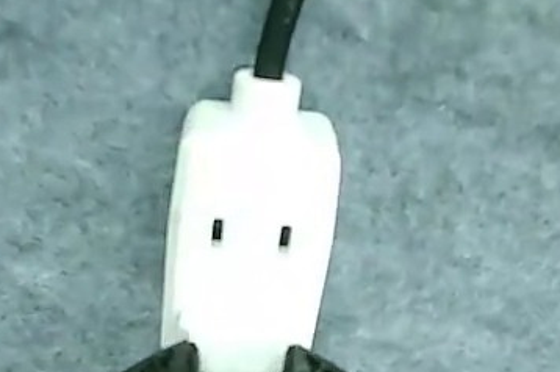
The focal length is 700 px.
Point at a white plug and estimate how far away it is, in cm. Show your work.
Pixel: (258, 158)
Edge pixels: (164, 275), (320, 298)
Apparent size = √((320 - 164)² + (298 - 275)²) = 158 px
Physical size ≈ 2.8 cm
Distance = focal length × physical size / apparent size = 700 × 2.8 / 158 = 12.4 cm
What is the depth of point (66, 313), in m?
0.155
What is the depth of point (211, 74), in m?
0.128
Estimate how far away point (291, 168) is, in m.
0.115
